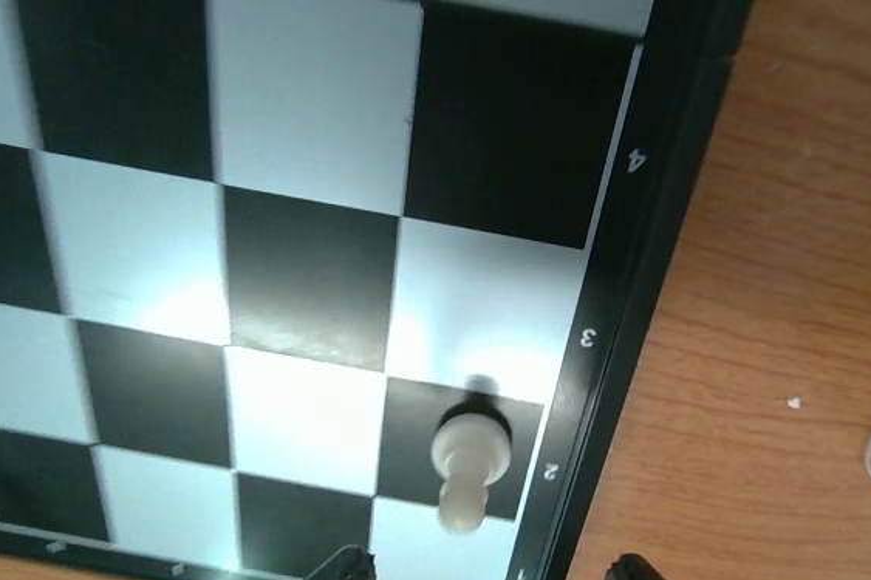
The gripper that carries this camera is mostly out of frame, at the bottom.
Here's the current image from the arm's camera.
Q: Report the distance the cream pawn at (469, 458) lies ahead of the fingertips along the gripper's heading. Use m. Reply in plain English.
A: 0.025 m along the approach axis.
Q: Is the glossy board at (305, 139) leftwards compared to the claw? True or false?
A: true
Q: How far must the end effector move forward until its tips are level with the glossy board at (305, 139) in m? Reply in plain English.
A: 0.034 m forward.
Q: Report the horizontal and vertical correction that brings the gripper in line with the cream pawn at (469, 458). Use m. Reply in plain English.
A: Needs 0.005 m left and 0.004 m up to point at the cream pawn at (469, 458).
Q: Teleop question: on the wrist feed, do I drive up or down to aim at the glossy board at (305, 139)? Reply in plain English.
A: Shift up.
